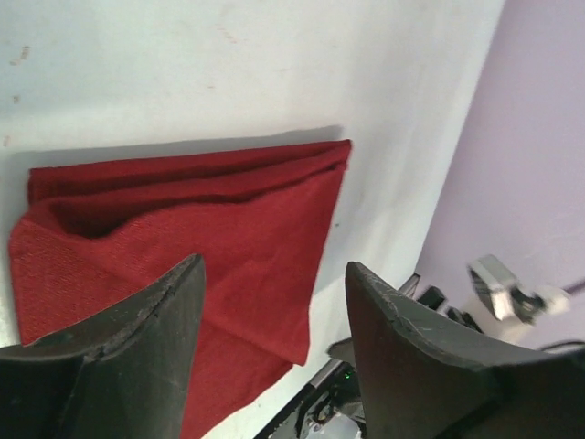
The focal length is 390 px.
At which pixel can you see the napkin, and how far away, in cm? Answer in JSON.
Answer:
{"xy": [191, 219], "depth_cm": 21.4}

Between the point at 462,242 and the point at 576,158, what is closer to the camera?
the point at 576,158

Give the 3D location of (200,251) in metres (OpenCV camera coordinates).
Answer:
(-0.055, 0.019, 0.232)

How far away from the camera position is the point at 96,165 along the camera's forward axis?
164 mm

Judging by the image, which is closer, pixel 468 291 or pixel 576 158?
pixel 576 158

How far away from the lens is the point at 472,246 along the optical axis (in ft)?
2.443

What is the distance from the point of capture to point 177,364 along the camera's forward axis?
0.351ft

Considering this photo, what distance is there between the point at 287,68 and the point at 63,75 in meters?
0.135

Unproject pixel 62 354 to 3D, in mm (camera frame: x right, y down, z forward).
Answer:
(-36, 21, 59)

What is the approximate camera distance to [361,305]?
11.8cm

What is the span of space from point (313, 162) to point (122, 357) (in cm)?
22.4

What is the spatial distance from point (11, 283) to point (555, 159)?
0.706m

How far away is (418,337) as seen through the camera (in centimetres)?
7.8

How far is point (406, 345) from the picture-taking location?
0.258 ft

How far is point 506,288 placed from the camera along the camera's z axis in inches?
12.76

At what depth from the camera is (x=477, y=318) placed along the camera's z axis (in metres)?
0.363

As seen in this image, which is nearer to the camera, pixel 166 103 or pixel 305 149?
pixel 166 103

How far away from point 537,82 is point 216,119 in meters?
0.581
